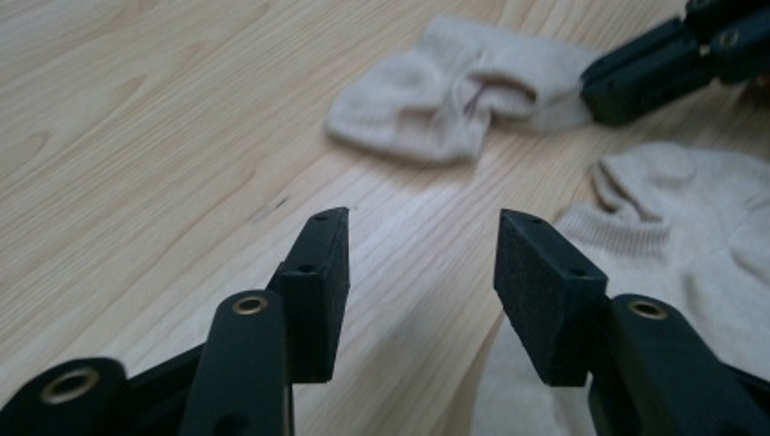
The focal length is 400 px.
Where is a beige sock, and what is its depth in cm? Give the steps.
Location: (476, 73)
Edges: (366, 74), (588, 121)
Span in the image = √((588 − 366)² + (121 − 74)²) = 227 px
True span ≈ 10.7 cm
Depth = focal length × true span / span in the image = 400 × 10.7 / 227 = 18.9 cm
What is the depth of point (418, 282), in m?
0.141
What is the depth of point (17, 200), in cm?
16.4
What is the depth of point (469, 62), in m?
0.190
